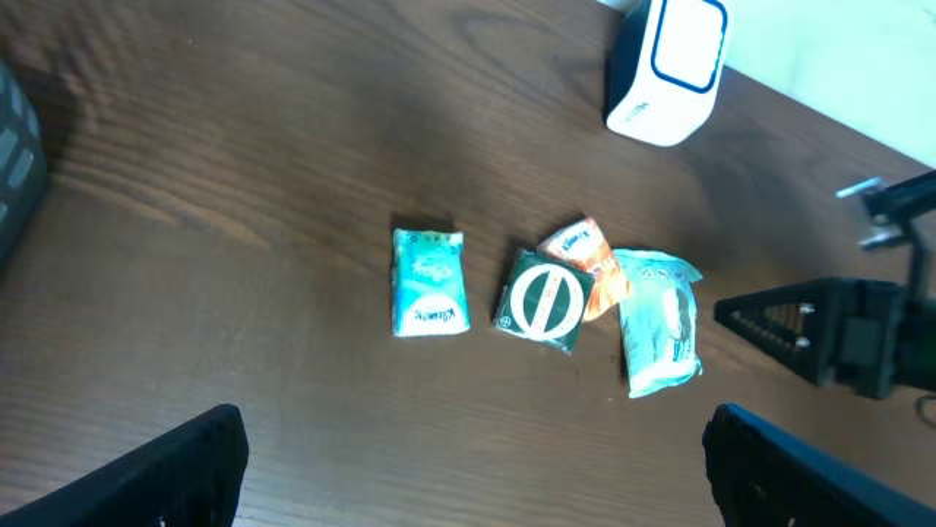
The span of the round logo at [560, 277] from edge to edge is 55 mm.
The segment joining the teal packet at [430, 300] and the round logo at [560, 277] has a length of 101 mm.
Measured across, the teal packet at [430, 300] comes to 49 mm.
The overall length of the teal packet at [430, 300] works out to 72 mm.
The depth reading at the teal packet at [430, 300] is 330 mm.
